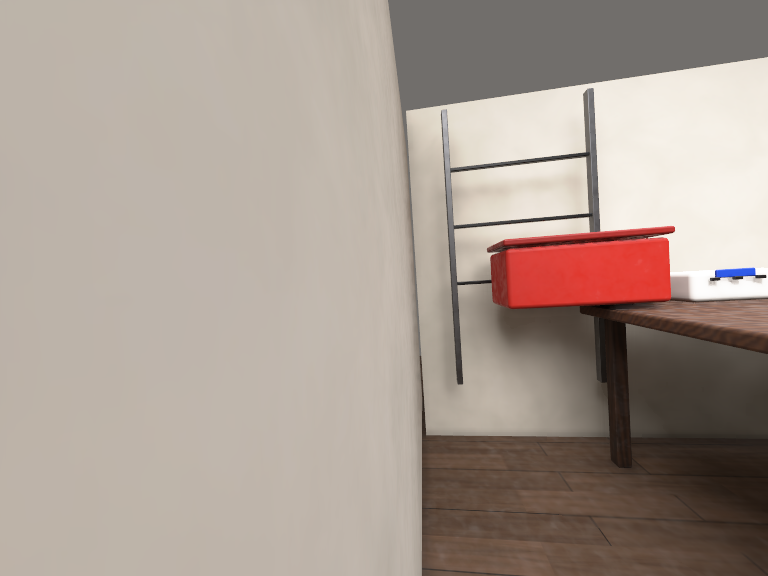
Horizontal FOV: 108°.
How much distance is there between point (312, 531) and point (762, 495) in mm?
1913

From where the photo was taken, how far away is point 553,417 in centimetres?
156.2

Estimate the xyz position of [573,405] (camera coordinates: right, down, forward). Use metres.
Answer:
(1.045, 0.648, 1.546)

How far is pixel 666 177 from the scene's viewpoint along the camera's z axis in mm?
1450

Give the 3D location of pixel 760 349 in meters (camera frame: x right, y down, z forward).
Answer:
(0.875, 0.143, 0.651)

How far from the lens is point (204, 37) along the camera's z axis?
82 mm

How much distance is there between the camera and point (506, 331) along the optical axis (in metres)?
1.581

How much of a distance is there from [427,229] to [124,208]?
64.09 inches

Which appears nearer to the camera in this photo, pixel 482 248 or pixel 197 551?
pixel 197 551

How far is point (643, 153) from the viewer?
146.1 cm

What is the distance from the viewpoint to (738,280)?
115.0 cm

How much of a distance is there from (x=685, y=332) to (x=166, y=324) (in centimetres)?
123.0

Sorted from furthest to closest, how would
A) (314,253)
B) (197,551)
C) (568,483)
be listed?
(568,483), (314,253), (197,551)

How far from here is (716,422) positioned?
57.26 inches

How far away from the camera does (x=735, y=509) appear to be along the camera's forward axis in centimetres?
103.6

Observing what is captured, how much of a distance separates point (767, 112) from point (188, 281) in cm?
249.5

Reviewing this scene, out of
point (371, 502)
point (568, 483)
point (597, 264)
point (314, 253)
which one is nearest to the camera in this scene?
point (314, 253)

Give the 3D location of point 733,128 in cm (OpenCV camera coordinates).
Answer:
(175.0, -79.8, 140.3)

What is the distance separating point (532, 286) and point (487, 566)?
98.0 centimetres

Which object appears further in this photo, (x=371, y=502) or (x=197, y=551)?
(x=371, y=502)

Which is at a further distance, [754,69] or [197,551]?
[754,69]

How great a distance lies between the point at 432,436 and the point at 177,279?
1.833 meters

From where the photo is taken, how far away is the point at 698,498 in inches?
43.10
